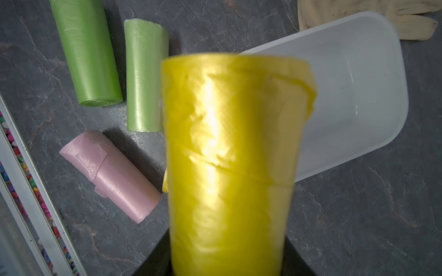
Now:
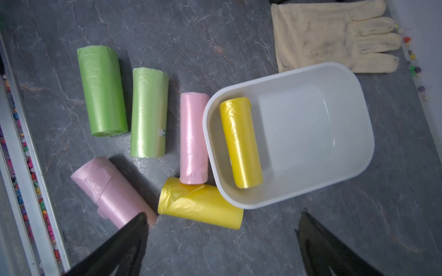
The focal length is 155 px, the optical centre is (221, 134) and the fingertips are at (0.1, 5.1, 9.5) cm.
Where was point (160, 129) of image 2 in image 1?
[161, 99]
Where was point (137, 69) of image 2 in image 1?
[129, 21]
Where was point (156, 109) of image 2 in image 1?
[156, 74]
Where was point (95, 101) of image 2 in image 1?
[79, 61]
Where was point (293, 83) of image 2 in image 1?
[316, 42]
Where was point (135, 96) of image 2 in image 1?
[129, 57]
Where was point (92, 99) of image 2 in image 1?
[75, 58]
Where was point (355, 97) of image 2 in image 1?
[391, 58]
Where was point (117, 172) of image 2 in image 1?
[113, 148]
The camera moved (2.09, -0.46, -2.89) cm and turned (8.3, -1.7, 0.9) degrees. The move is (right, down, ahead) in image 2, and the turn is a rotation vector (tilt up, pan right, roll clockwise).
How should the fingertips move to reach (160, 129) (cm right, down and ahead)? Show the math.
Match in image 1: (161, 99)
Lens distortion: small
With the camera's turn undone = (161, 99) rotated by (-8.3, 1.7, -0.9) degrees = (167, 123)
Shift in x = 167 − 160 = 7 px, too small to triangulate
Estimated depth ≈ 24.1 cm
Right of the camera = (x − centre x) × depth ÷ focal length = (160 − 221) × 24.1 ÷ 155 = -9.5 cm
Down from the camera = (y − centre y) × depth ÷ focal length = (129 − 134) × 24.1 ÷ 155 = -0.8 cm
Offset = (right, down, depth) − fingertips = (-9.5, -0.8, 24.1) − (0.1, 5.1, 9.5) = (-9.6, -5.9, 14.6) cm
If I closed now, would that point be between the fingertips? no
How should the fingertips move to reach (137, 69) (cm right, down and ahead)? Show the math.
Match in image 1: (129, 21)
Lens distortion: small, but non-square pixels can throw off triangulation
Estimated depth ≈ 23.1 cm
Right of the camera ≈ -12.6 cm
Down from the camera ≈ -9.2 cm
Offset = (right, down, depth) − fingertips = (-12.6, -9.2, 23.1) − (0.1, 5.1, 9.5) = (-12.7, -14.3, 13.6) cm
If I closed now, would that point be between the fingertips? no
